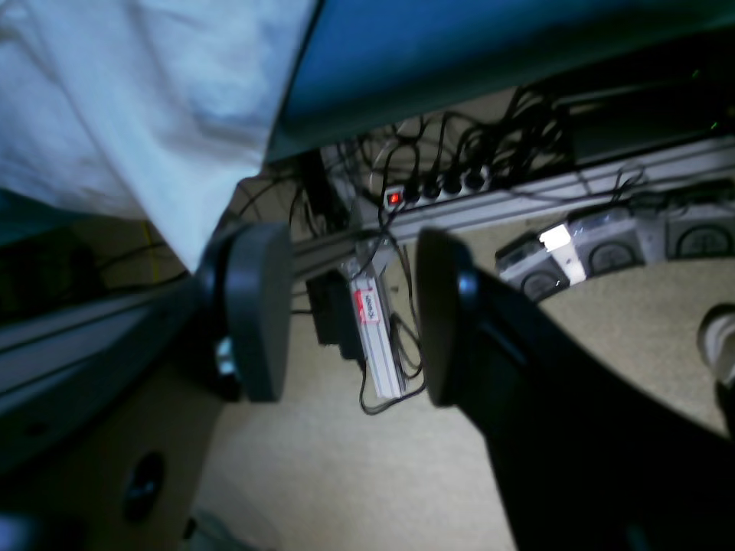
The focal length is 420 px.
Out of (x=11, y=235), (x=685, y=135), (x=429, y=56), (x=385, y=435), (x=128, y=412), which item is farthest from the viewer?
(x=385, y=435)

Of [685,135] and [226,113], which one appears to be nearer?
[226,113]

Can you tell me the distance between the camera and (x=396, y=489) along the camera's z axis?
1.096 metres

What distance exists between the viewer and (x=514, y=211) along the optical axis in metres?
0.789

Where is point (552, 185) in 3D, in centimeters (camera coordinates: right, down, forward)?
(32.1, -15.7, 74.7)

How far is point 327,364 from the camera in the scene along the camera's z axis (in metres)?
1.094

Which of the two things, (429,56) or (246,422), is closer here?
(429,56)

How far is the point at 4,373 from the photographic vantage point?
289mm

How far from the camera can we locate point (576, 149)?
69.9 centimetres

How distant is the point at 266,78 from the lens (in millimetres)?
145

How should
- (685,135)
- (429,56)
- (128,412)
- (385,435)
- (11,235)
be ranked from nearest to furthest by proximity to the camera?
(128,412) → (429,56) → (11,235) → (685,135) → (385,435)

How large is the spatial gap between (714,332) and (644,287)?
0.402 ft

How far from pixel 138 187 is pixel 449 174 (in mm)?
718

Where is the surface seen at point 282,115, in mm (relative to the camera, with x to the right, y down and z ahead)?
(-32, -60, 157)

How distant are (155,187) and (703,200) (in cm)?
78.7

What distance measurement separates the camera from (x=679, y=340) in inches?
30.20

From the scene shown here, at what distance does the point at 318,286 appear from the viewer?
96.8 centimetres

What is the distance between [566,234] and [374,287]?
0.385 metres

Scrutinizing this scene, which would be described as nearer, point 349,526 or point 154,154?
point 154,154

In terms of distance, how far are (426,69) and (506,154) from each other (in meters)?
0.699

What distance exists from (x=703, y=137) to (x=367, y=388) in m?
0.815

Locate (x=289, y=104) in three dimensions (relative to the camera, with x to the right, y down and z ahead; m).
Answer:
(-0.029, -0.063, 0.153)

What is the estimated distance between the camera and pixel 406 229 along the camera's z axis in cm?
88.3
